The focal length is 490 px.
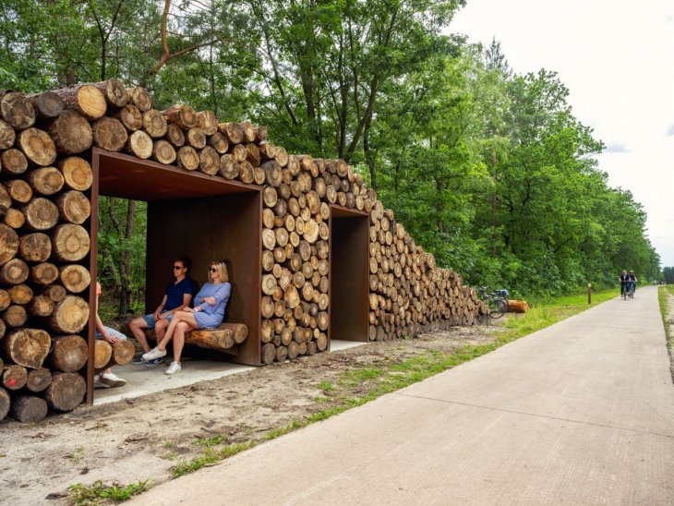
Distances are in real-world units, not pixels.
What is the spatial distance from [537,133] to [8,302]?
1231 inches

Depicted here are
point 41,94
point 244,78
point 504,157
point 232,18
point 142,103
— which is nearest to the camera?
point 41,94

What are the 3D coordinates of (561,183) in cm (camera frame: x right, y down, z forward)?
(1190, -369, 2605)

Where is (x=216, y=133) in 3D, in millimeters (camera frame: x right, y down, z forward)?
(-1402, -1391, 5727)

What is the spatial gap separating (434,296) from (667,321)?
751cm

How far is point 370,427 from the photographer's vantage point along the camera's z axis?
156 inches

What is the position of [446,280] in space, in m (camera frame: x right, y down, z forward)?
(2.51, 0.62, 11.28)

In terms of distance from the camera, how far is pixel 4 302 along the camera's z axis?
3.78m

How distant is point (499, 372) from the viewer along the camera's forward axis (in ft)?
20.6

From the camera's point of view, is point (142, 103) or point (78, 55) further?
point (78, 55)

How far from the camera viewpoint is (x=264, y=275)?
6430 millimetres

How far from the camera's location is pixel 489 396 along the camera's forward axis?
505cm

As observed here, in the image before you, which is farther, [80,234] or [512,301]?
[512,301]

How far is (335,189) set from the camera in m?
7.86

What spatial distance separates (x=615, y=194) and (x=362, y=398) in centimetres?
4261

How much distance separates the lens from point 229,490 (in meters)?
2.74

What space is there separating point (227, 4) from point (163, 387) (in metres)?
11.3

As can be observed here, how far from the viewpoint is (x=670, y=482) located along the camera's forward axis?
3016 mm

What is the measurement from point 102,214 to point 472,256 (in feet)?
39.2

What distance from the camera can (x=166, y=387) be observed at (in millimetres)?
5176

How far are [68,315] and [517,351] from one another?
259 inches

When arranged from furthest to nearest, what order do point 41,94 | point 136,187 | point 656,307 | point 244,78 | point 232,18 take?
1. point 656,307
2. point 244,78
3. point 232,18
4. point 136,187
5. point 41,94
